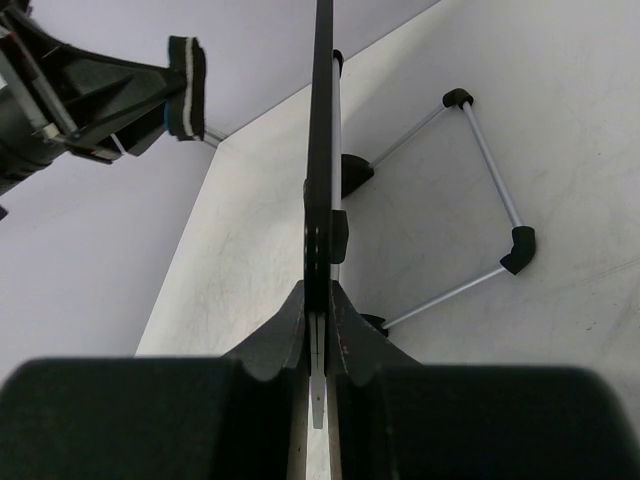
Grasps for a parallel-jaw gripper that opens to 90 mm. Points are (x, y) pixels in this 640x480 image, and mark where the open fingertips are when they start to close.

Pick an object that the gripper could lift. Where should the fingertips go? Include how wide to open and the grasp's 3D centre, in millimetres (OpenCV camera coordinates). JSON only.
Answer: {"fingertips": [[495, 302], [544, 200]], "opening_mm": 61, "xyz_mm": [107, 3, 209]}

